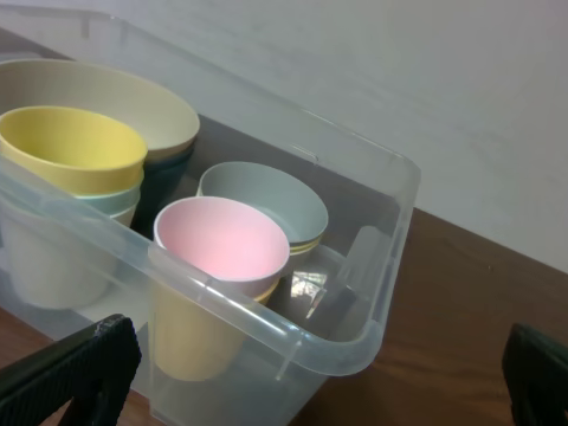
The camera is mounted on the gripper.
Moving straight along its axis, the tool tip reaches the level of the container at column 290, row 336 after 3.1 cm.
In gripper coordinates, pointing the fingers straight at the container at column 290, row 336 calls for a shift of 0.8 cm to the left and 2.4 cm down.
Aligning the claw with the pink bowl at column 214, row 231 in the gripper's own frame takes 6.1 cm to the left and 3.5 cm down.
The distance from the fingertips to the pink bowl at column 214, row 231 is 14.9 cm.
